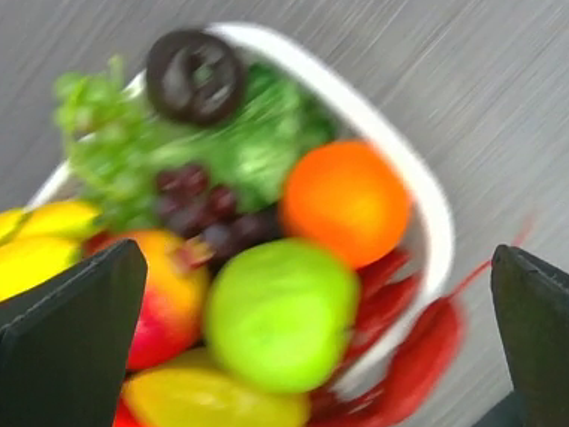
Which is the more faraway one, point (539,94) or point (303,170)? Point (539,94).
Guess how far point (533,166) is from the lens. ~16.3 in.
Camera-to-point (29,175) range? ~20.5 in.
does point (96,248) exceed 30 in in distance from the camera Nope.
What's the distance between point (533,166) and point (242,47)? ~8.9 in.
